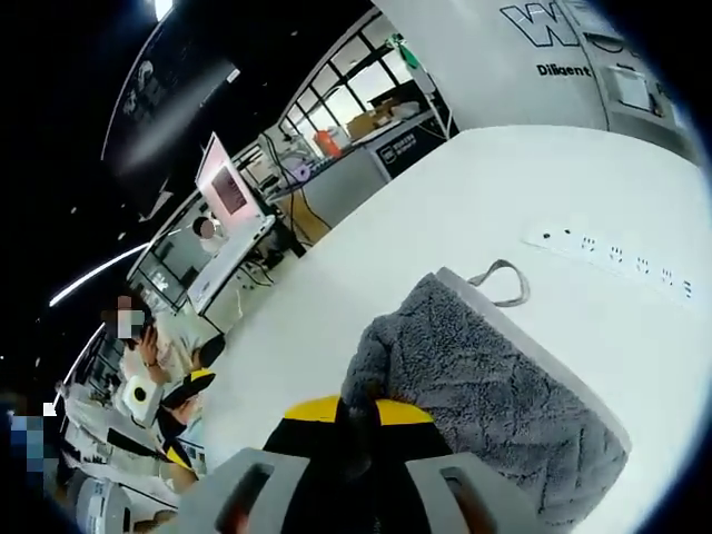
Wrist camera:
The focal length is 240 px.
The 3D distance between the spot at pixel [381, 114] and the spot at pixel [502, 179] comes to 251 centimetres.
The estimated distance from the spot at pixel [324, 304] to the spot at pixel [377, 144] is 188 centimetres.
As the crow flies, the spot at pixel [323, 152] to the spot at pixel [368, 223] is 190 centimetres.
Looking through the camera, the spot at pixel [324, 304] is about 39 centimetres away.
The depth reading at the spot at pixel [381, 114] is 215 centimetres.
